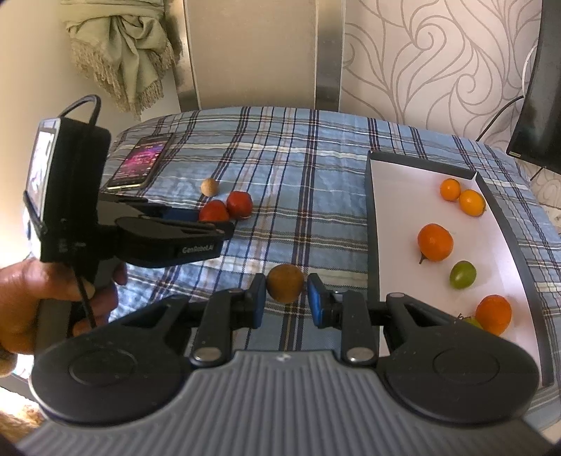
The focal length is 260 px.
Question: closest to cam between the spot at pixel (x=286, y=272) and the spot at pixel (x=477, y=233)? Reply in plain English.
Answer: The spot at pixel (x=286, y=272) is the nearer one.

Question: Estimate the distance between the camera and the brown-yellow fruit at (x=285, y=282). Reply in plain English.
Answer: That's 13.7 cm.

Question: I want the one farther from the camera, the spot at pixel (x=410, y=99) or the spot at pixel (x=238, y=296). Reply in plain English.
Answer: I'd go with the spot at pixel (x=410, y=99).

